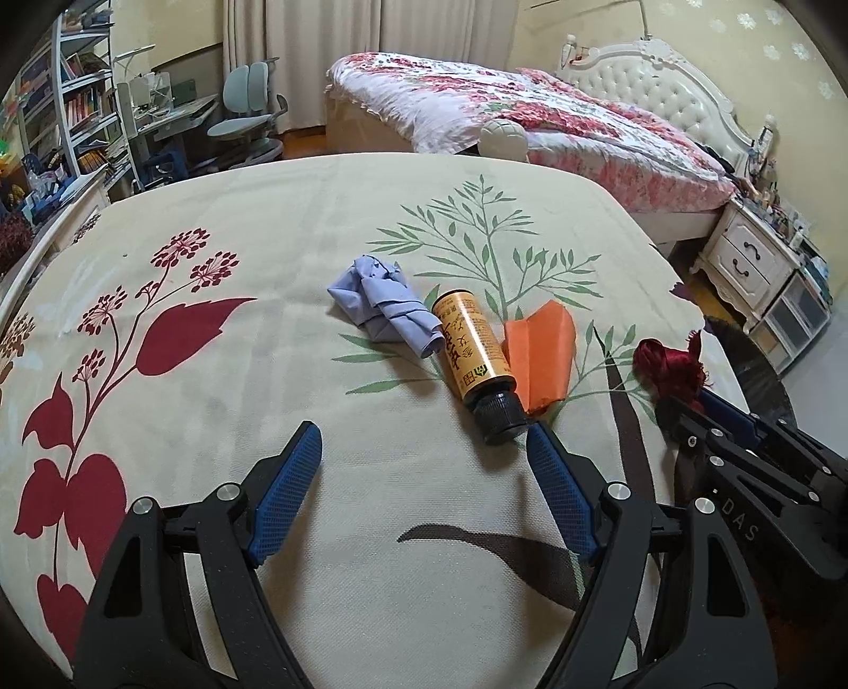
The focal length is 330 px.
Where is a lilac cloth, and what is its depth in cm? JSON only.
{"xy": [375, 295], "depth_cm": 15.3}
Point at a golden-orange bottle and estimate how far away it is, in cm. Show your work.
Location: (478, 364)
Edges: (453, 377), (503, 355)
Size in pixels = √((503 − 453)² + (377 − 355)²) = 55 px
True size ≈ 2.3 cm
Depth = focal length × true size ÷ size in pixels = 330 × 2.3 ÷ 55 = 13.8 cm
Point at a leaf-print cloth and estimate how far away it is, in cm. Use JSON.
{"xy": [425, 568], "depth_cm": 9.9}
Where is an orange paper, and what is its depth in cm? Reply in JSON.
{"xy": [540, 345], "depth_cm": 14.8}
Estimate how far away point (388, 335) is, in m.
0.160
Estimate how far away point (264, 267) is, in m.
0.194
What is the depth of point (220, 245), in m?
0.210
